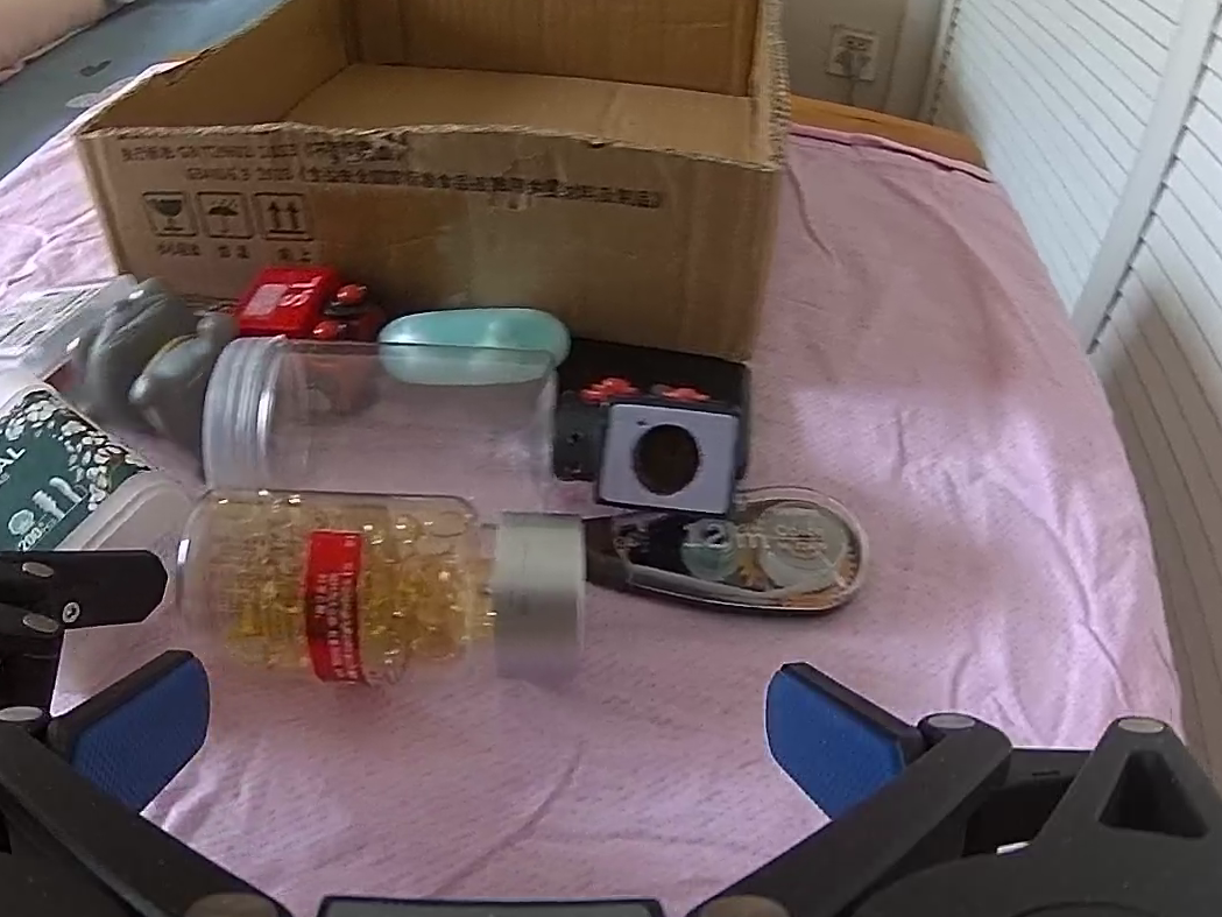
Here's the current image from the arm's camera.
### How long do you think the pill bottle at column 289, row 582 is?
about 92 mm

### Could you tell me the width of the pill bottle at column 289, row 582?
about 43 mm

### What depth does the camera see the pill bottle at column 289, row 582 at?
about 186 mm

